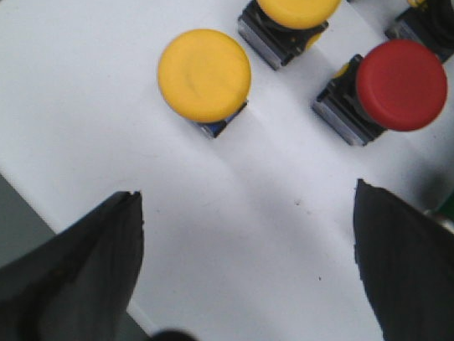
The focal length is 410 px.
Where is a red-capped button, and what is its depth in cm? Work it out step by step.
Position in the image: (402, 87)
Endpoints: (369, 52), (434, 117)
Apparent span = sqrt((434 - 369)**2 + (117 - 52)**2) = 92 px
Physical span ~ 3.8 cm
Distance = focal length * physical span / apparent span = 410 * 3.8 / 92 = 16.9 cm
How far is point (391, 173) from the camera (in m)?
0.241
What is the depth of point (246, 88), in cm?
16.7
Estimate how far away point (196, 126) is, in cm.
23.5
